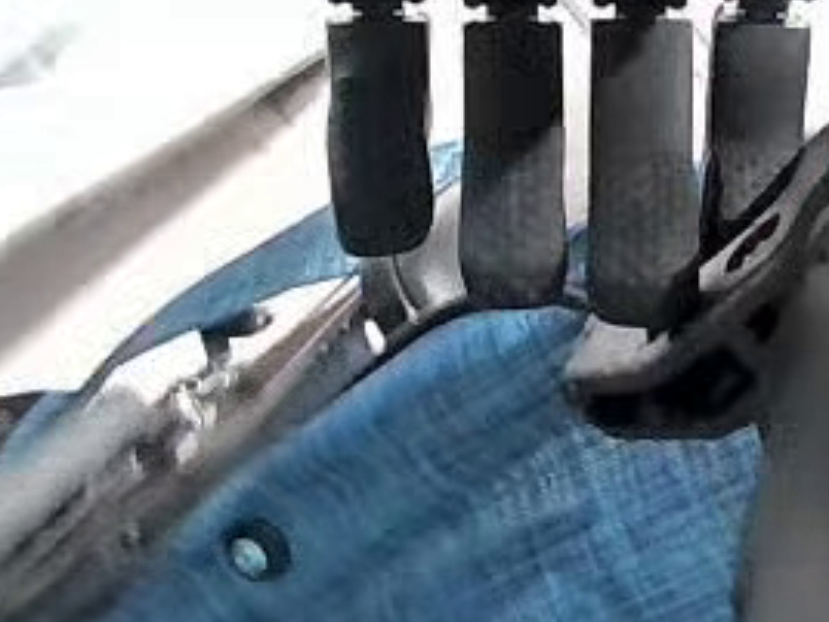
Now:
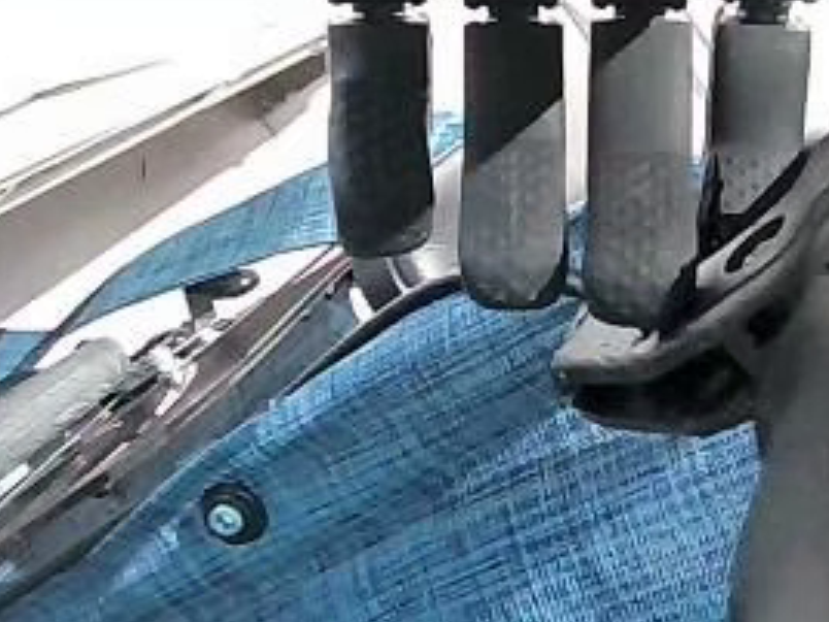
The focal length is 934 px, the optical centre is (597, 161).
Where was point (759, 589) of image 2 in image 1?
on the gripper
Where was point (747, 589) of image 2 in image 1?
on the gripper
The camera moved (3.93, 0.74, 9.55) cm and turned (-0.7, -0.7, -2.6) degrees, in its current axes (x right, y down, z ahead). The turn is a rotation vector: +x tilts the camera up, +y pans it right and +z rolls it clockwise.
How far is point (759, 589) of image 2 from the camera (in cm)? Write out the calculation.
In image 1: it moves with the camera, so can't triangulate
Depth ≈ 5.8 cm
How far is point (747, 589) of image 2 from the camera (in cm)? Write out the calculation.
In image 1: it moves with the camera, so can't triangulate
Depth ≈ 6.1 cm
